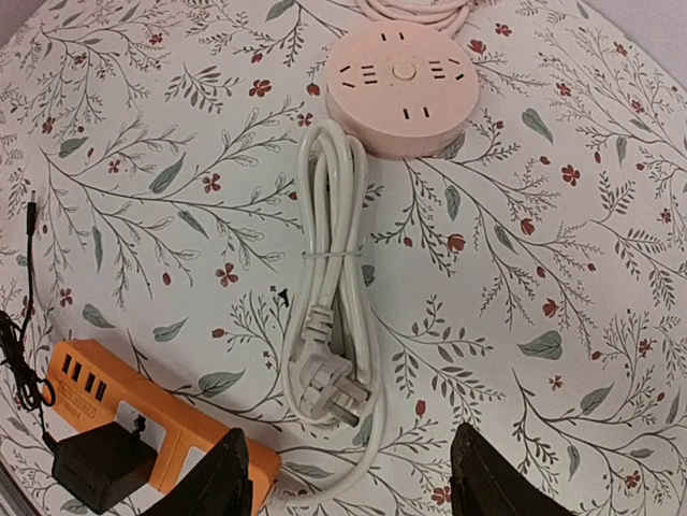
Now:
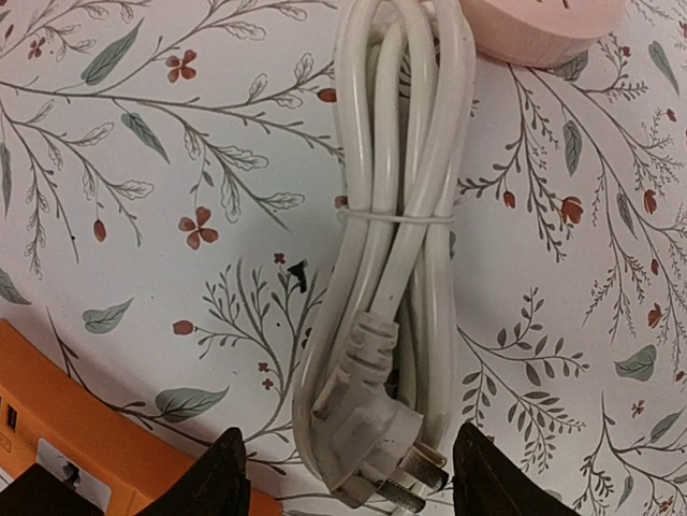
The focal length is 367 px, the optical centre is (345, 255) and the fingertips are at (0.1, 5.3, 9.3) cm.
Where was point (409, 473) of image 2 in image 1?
[343, 392]
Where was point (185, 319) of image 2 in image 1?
[219, 328]
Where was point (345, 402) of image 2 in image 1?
[304, 350]
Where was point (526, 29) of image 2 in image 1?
[404, 139]
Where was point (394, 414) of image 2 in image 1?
[331, 357]
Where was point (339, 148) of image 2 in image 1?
[302, 225]
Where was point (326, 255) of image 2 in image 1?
[299, 285]
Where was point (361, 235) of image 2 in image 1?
[311, 267]
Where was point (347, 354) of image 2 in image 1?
[305, 326]
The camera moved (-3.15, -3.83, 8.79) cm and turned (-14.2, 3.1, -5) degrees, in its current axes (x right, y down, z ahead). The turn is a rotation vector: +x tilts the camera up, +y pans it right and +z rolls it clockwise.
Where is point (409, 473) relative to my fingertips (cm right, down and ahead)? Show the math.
Same point in image 1: (343, 392)
Lens distortion: too large to triangulate
Depth by eye ≈ 8.6 cm
Right of the camera ≈ 1.7 cm
Down from the camera ≈ 5.8 cm
Offset = (right, down, depth) - fingertips = (1.7, 5.8, 8.6) - (0.1, 5.3, 9.3) = (1.6, 0.5, -0.7) cm
Between the fingers? yes
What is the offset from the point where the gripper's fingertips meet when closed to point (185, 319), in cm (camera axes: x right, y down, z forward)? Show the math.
Same point in image 1: (219, 328)
Lens distortion: large, but it has little effect on this depth
Without the rotation = (219, 328) rotated by (14.2, -3.1, 5) degrees = (196, 225)
Shift in y = 225 - 319 = -94 px
Pixels from centre = 225 - 255 = -30 px
Depth = (focal length * move down - pixels from centre * move ahead) / shift = (367 * (-3.83) - (-30) * 8.79) / (-94) = (-1405.61 - (-263.7)) / (-94) = -1141.91 / (-94) = 12.1 cm
Right of the camera ≈ -5.7 cm
Down from the camera ≈ 2.3 cm
Offset = (right, down, depth) - fingertips = (-5.7, 2.3, 12.1) - (0.1, 5.3, 9.3) = (-5.8, -3.0, 2.8) cm
Between the fingers? no
